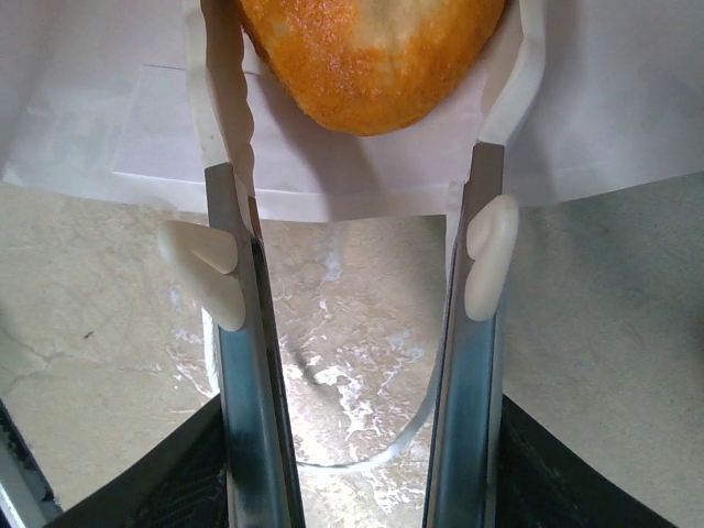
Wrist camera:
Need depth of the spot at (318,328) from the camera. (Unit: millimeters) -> 186mm
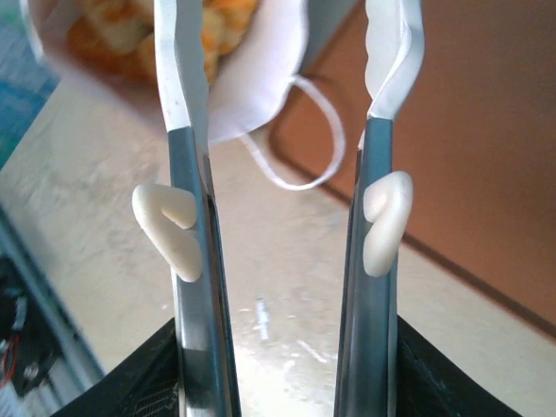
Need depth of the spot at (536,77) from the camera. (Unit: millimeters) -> 263mm
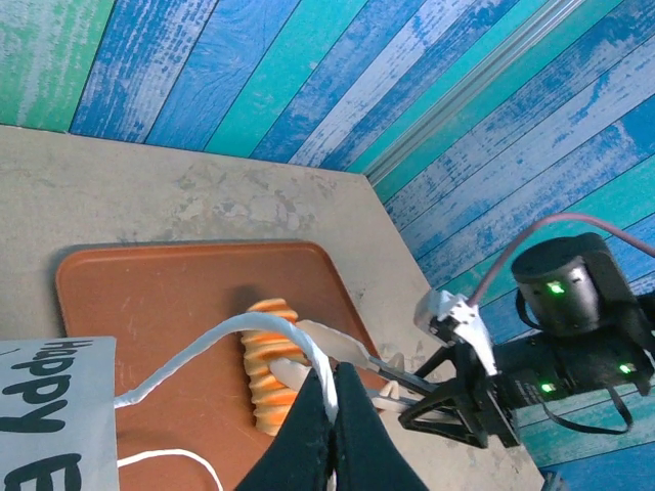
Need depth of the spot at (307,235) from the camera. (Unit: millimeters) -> 656mm
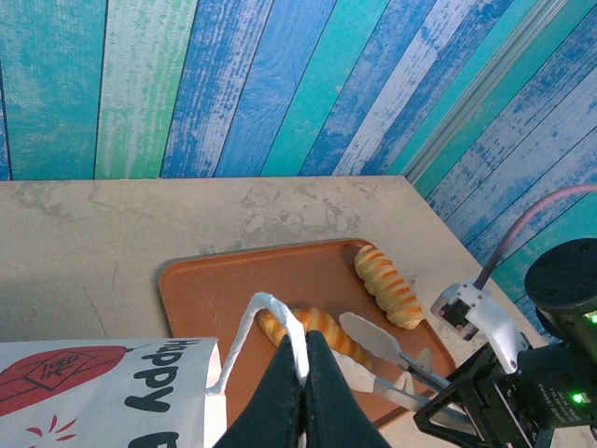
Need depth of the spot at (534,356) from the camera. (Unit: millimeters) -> 282mm
